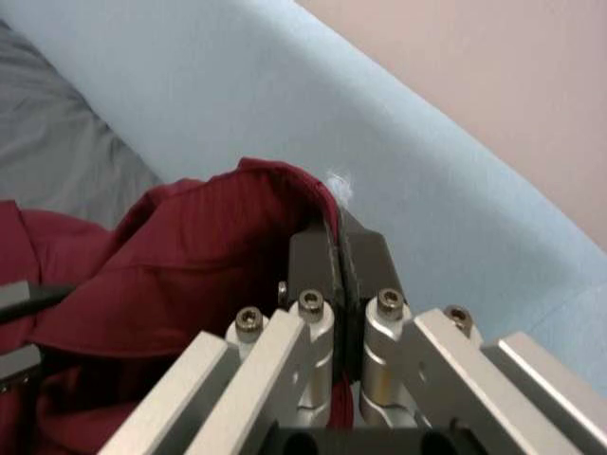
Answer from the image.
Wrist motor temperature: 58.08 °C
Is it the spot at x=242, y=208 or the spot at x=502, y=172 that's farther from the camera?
the spot at x=502, y=172

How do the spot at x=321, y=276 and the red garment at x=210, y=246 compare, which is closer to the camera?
the spot at x=321, y=276

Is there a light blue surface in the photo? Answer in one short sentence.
Yes, there is a light blue surface in the photo.

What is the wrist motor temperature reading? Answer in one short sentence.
The wrist motor temperature is 58.08 °C.

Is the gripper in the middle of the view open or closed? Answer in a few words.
Closed on the item.

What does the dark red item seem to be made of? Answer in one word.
Fabric

